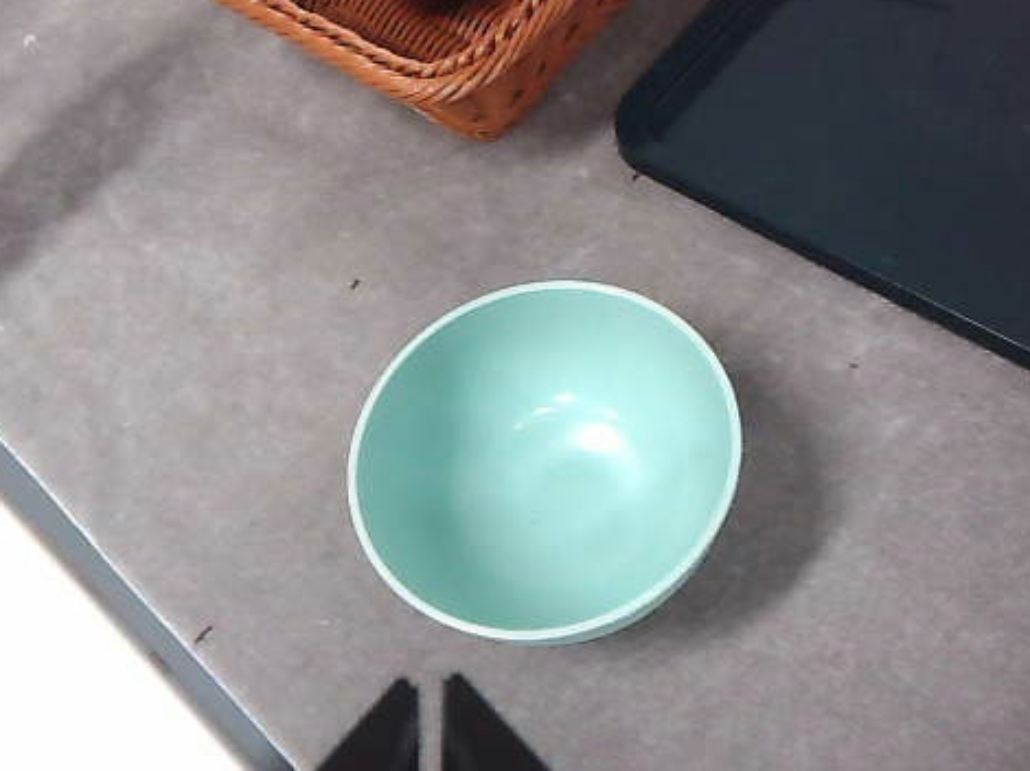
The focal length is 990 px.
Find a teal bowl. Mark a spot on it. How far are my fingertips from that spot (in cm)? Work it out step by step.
Where the fingertips would meet: at (432, 709), depth ≈ 12.3 cm
Teal bowl: at (544, 456), depth ≈ 35.0 cm
Forward = object depth − fingertip depth = 35.0 − 12.3 = 22.7 cm
Right of the fingertips ≈ 4.1 cm
Down from the fingertips ≈ -3.5 cm
Distance = √(forward² + right² + down²) = √(22.7² + 4.1² + (-3.5)²) = 23.3 cm
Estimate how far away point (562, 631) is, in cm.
27.7
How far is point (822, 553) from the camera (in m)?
0.313
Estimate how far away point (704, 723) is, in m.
0.302
